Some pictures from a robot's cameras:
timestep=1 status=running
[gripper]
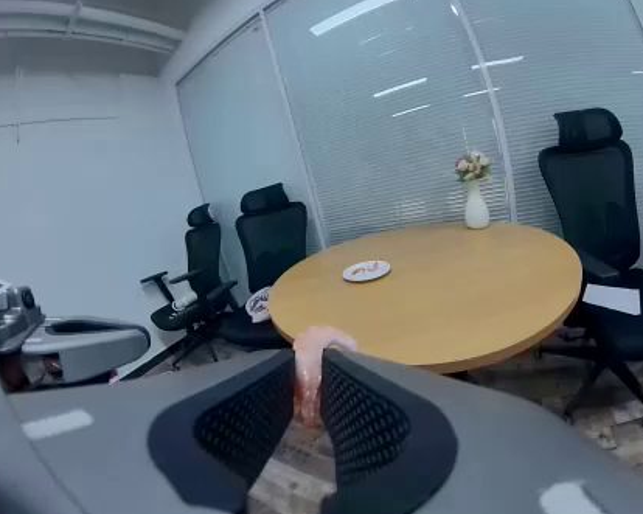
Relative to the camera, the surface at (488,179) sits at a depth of 37.4 in.
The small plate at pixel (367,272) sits 28.5 in from the camera.
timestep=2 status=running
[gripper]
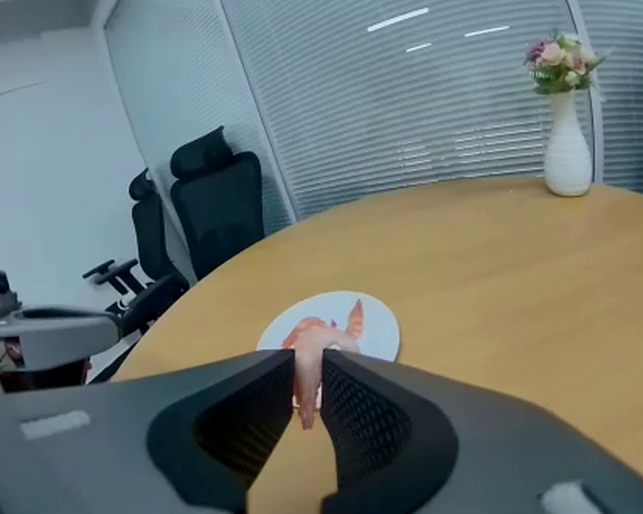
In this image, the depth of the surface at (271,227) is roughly 41.1 in.
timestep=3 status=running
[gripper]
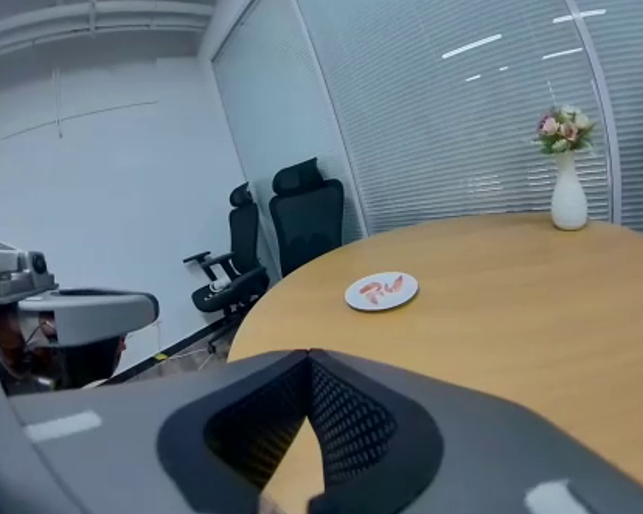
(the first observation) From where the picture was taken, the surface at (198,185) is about 73.7 in away.
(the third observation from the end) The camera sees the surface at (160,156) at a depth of 65.4 in.
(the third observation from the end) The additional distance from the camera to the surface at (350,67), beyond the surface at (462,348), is 27.1 in.
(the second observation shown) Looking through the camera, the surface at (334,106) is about 26.2 in away.
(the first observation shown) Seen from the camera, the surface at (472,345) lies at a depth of 13.1 in.
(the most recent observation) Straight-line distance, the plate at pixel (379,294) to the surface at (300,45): 51.9 in.
